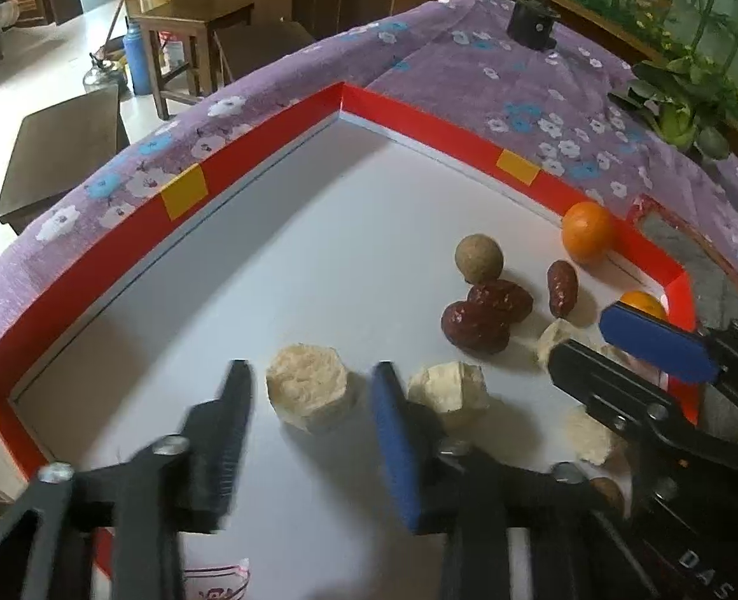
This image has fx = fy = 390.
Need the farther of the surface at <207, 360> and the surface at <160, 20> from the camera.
the surface at <160, 20>
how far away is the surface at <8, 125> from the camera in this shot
46 inches
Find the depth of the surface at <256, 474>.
5 inches
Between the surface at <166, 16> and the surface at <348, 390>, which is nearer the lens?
the surface at <348, 390>
